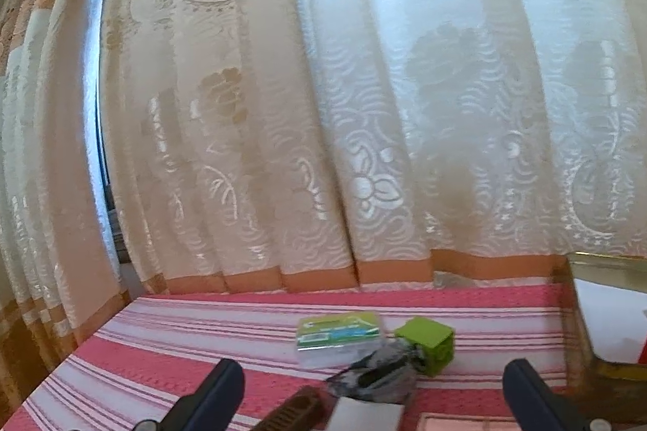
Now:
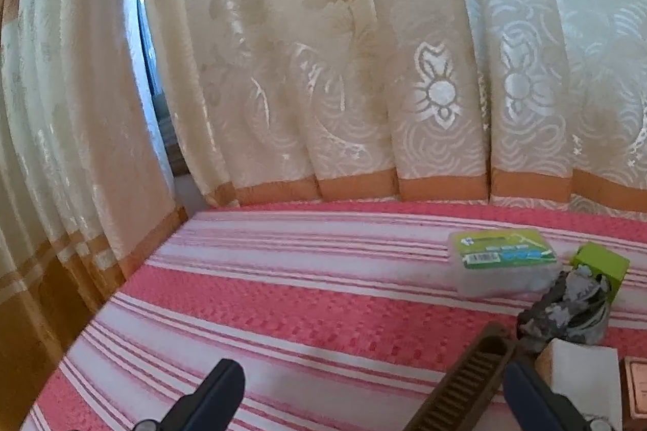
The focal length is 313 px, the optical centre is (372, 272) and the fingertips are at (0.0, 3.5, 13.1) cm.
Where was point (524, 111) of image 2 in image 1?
[370, 208]
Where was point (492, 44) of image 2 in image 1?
[336, 154]
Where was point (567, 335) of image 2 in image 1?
[359, 394]
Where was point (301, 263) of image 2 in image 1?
[199, 343]
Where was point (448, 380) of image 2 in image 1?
[262, 424]
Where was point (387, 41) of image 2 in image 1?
[260, 160]
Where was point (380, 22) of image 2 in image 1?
[254, 144]
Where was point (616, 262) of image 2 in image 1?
[438, 331]
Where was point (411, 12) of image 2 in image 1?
[275, 133]
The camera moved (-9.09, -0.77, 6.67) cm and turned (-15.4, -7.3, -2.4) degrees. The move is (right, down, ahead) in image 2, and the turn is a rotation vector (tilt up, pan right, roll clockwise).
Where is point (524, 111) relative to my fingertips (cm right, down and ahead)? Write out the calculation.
Match in image 1: (370, 208)
Lens distortion: too large to triangulate
Depth by eye ≈ 22.6 cm
Right of the camera ≈ 13.4 cm
Down from the camera ≈ -14.3 cm
From the fingertips = (right, down, depth) - fingertips = (13.4, -14.3, 22.6) - (0.0, 3.5, 13.1) = (13.4, -17.8, 9.5) cm
Would closing now pinch that exact spot? no
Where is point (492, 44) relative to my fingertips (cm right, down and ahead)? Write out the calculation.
Match in image 1: (336, 154)
Lens distortion: too large to triangulate
Depth by eye ≈ 19.1 cm
Right of the camera ≈ 9.8 cm
Down from the camera ≈ -18.7 cm
From the fingertips = (right, down, depth) - fingertips = (9.8, -18.7, 19.1) - (0.0, 3.5, 13.1) = (9.8, -22.2, 6.0) cm
Would closing now pinch that exact spot? no
